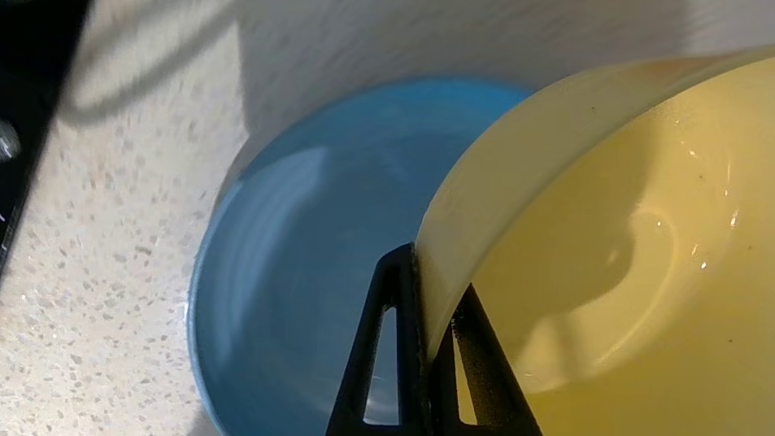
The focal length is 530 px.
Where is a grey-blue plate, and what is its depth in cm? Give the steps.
Pixel: (298, 276)
Edges: (218, 428), (412, 80)
Span in the image = √((412 − 218)² + (428 − 80)²) = 398 px
Actual span ≈ 16.7 cm
Distance from the camera = focal length × actual span ÷ span in the image = 530 × 16.7 ÷ 398 = 22.2 cm
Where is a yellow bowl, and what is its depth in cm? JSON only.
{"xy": [655, 298], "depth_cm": 16.1}
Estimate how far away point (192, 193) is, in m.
0.219
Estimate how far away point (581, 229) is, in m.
0.149
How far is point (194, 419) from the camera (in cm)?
25.5
